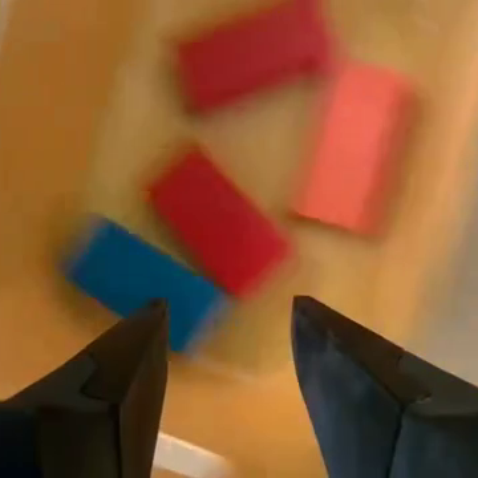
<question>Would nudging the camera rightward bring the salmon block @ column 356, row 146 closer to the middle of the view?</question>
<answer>yes</answer>
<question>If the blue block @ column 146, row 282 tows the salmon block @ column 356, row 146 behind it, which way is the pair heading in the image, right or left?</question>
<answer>left</answer>
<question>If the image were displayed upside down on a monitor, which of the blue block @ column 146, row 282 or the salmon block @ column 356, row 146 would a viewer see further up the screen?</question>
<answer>the blue block</answer>
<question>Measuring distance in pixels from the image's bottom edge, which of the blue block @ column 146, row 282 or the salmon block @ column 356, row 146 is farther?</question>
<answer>the salmon block</answer>
